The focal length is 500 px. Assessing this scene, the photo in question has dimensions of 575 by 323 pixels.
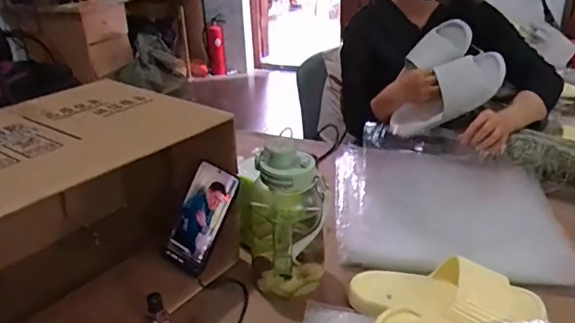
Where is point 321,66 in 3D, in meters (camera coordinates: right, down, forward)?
(0.109, -0.300, 1.568)

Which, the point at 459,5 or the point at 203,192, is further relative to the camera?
the point at 459,5

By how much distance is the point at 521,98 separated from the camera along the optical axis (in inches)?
42.41

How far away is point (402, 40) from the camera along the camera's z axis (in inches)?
49.01

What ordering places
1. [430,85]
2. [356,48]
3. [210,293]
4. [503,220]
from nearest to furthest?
1. [210,293]
2. [503,220]
3. [430,85]
4. [356,48]

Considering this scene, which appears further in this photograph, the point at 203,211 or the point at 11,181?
the point at 203,211

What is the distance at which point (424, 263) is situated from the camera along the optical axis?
2.443 ft

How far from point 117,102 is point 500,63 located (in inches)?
30.25

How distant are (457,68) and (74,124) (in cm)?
78.2

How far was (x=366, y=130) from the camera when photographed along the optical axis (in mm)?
1072

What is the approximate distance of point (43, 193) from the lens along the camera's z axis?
0.47 meters

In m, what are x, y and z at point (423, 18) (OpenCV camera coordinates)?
(0.331, -0.347, 1.205)

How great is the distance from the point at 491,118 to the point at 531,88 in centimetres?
24.6

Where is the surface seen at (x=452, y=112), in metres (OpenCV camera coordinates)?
(0.353, -0.105, 1.061)

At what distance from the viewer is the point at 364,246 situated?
30.25 inches

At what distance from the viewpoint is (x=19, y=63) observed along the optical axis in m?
2.51

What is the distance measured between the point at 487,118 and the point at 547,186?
0.18m

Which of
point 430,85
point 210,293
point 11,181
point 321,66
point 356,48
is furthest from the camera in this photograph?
point 321,66

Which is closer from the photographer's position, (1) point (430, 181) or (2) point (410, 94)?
(1) point (430, 181)

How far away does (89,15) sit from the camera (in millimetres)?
2552

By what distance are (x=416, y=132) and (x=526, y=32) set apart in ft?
5.24

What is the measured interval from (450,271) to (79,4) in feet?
7.73

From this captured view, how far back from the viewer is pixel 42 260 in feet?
2.63
